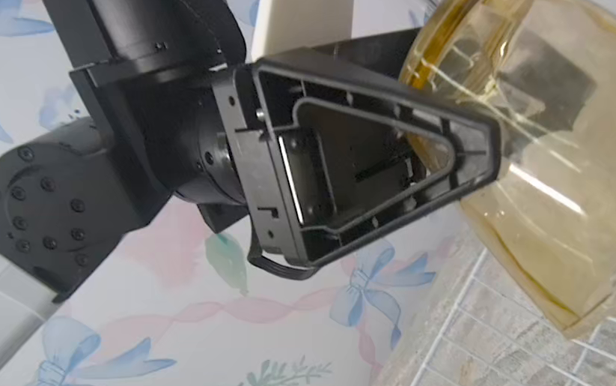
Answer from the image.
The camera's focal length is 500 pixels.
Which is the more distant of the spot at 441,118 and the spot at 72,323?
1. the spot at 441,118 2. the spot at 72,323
2. the spot at 72,323
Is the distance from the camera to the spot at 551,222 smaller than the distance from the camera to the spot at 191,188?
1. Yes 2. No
1. Yes
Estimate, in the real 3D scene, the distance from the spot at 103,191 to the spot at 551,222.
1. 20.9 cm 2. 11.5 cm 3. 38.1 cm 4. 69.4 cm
1. 20.9 cm
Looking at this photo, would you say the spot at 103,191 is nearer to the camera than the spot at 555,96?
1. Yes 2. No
2. No
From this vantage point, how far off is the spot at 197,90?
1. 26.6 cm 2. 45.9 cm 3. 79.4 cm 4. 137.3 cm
1. 26.6 cm
